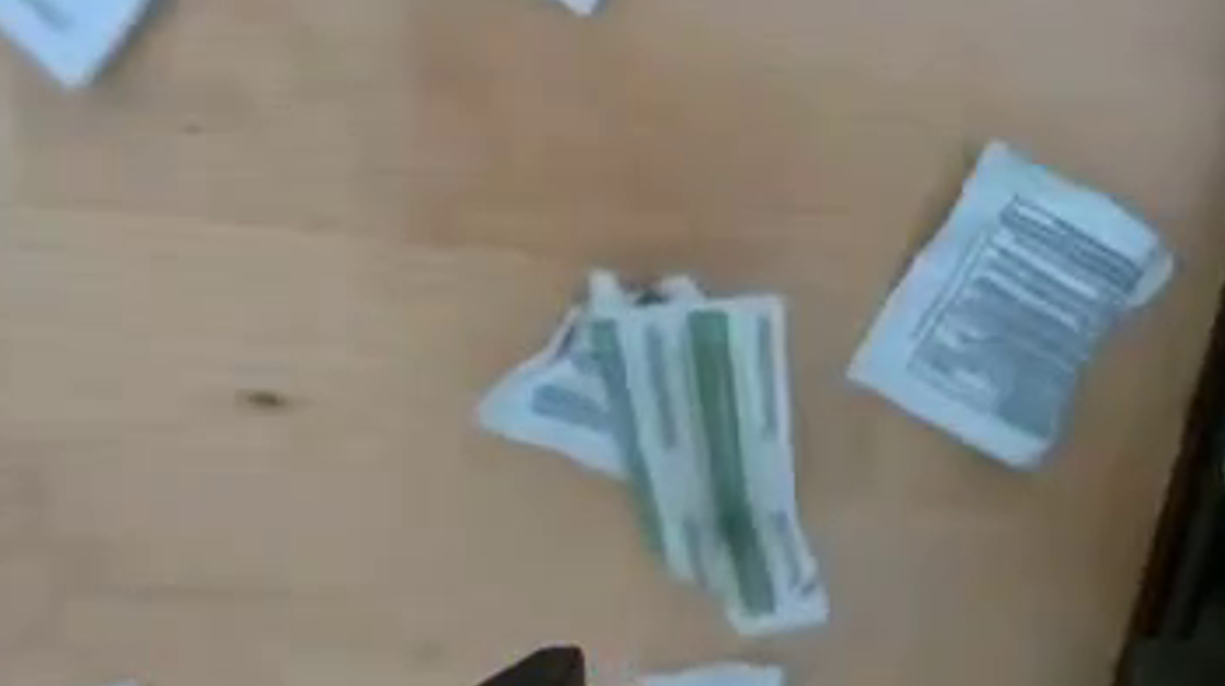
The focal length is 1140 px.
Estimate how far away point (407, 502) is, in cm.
23.4
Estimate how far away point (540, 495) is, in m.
0.237
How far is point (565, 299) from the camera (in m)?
0.221
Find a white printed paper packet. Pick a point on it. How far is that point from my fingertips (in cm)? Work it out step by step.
Where the fingertips would meet: at (849, 685), depth ≈ 10.9 cm
White printed paper packet: at (1037, 271), depth ≈ 22.7 cm
Ahead = object depth - fingertip depth = 22.7 - 10.9 = 11.8 cm
Right of the fingertips ≈ 4.9 cm
Down from the fingertips ≈ -6.3 cm
Total distance = √(ahead² + right² + down²) = √(11.8² + 4.9² + (-6.3)²) = 14.2 cm
